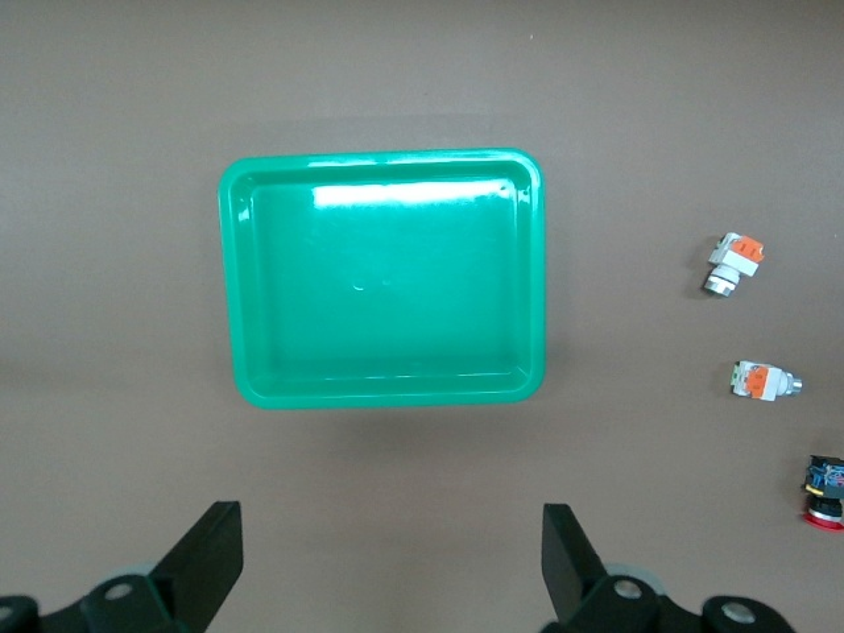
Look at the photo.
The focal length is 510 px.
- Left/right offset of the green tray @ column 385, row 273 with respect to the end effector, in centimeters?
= 3.4 to the left
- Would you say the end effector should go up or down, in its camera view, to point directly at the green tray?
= up
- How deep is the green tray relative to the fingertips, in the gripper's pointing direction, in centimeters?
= 40.1
